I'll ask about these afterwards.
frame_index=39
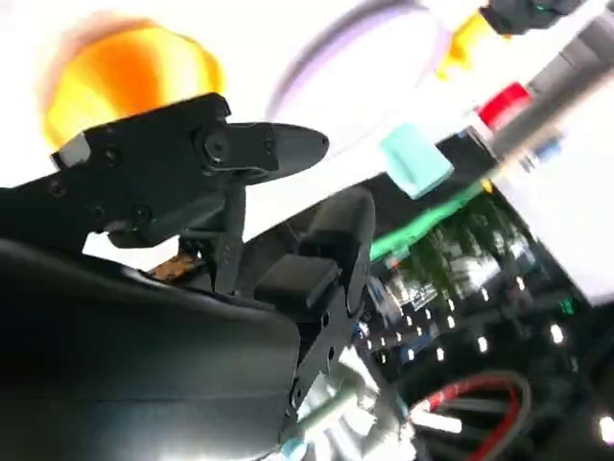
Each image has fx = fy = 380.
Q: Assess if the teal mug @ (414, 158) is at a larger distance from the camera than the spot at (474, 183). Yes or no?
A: No.
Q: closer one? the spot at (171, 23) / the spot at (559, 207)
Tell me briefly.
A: The spot at (171, 23), I think.
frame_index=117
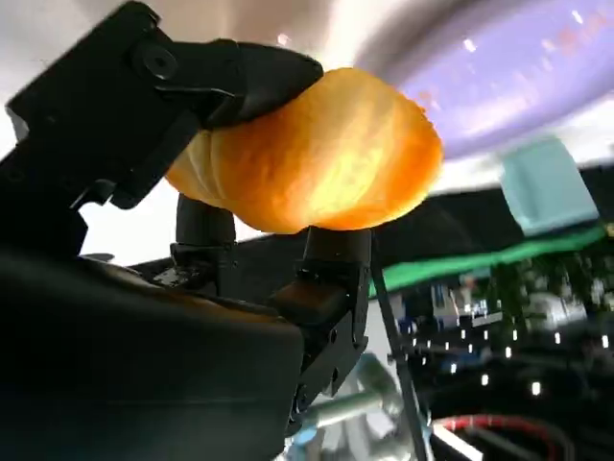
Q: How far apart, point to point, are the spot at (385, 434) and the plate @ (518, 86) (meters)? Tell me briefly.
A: Just about 1.500 m.
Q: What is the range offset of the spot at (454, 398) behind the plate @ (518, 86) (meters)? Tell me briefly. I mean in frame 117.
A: 3.790 m behind.
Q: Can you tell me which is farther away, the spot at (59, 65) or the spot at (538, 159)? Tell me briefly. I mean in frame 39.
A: The spot at (538, 159) lies farther out.
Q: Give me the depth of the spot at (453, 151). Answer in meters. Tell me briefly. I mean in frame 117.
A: About 0.326 m from the camera.
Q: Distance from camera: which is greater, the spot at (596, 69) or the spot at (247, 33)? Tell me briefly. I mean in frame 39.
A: Probably the spot at (596, 69).
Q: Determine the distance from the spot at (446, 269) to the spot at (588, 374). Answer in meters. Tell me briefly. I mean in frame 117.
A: Approximately 3.470 m.
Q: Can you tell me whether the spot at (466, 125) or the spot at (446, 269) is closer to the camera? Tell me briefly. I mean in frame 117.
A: Should be the spot at (466, 125).
